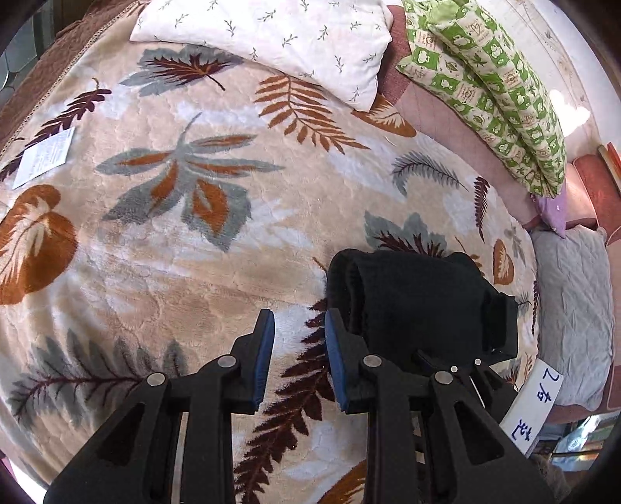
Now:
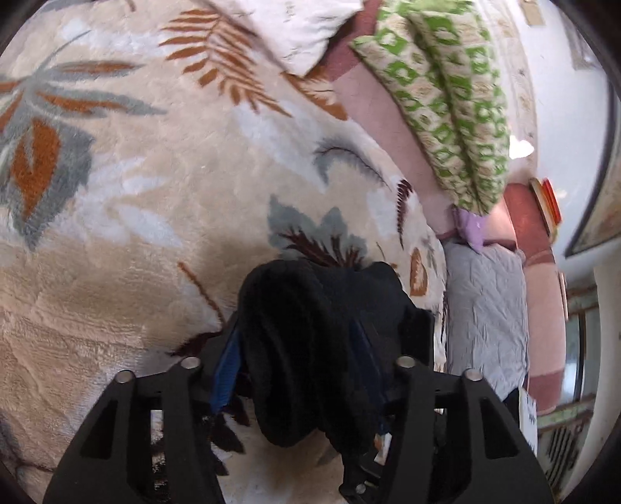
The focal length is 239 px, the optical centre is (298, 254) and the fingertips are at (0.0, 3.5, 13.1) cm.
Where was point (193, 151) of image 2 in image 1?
[309, 190]
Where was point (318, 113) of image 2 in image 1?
[390, 138]
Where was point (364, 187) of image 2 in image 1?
[440, 192]
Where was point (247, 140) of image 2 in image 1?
[341, 176]
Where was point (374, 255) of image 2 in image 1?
[454, 248]
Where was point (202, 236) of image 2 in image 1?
[324, 241]
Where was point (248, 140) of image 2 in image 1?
[342, 175]
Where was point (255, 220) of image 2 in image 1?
[356, 229]
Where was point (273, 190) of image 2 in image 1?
[366, 207]
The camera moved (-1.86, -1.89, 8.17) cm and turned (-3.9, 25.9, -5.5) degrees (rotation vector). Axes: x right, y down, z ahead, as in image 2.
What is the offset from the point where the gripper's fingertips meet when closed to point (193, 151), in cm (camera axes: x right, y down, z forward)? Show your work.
In image 1: (309, 190)
Lens distortion: too large to triangulate
Depth by eye ≈ 12.6 cm
Right of the camera ≈ -6.4 cm
Down from the camera ≈ -6.3 cm
From the fingertips = (right, down, depth) − fingertips = (-6.4, -6.3, 12.6) − (0.0, 3.5, 13.1) = (-6.4, -9.8, -0.5) cm
Would closing now pinch that exact spot? no
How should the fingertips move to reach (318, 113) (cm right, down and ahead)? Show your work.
In image 1: (390, 138)
Lens distortion: too large to triangulate
Depth by eye ≈ 27.7 cm
Right of the camera ≈ 2.7 cm
Down from the camera ≈ -18.6 cm
From the fingertips = (right, down, depth) − fingertips = (2.7, -18.6, 27.7) − (0.0, 3.5, 13.1) = (2.7, -22.1, 14.6) cm
Would closing now pinch that exact spot? no
